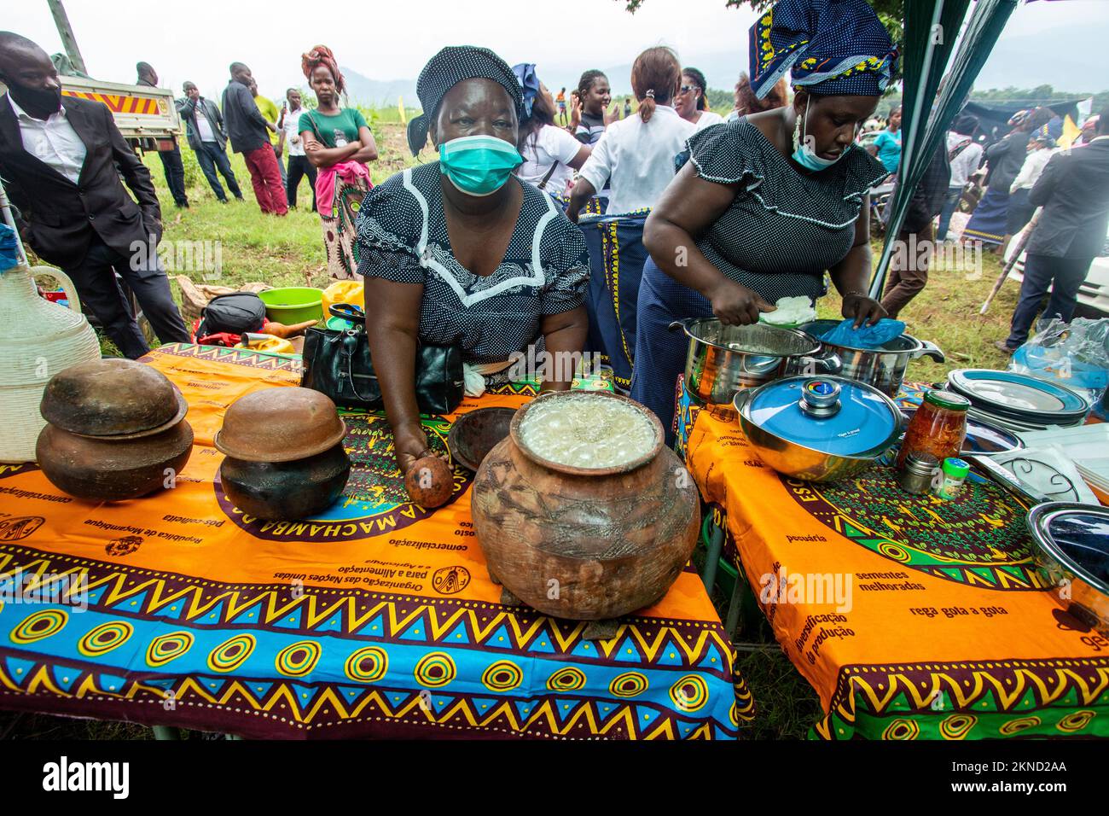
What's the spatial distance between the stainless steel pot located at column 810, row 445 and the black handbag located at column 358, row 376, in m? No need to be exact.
about 0.93 meters
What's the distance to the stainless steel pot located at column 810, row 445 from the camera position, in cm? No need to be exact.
about 105 centimeters
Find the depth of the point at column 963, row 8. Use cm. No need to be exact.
about 150 centimeters
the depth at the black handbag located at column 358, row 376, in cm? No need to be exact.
about 137 centimeters
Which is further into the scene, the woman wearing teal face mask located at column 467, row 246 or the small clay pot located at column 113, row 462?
the woman wearing teal face mask
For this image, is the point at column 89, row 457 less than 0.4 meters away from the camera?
no
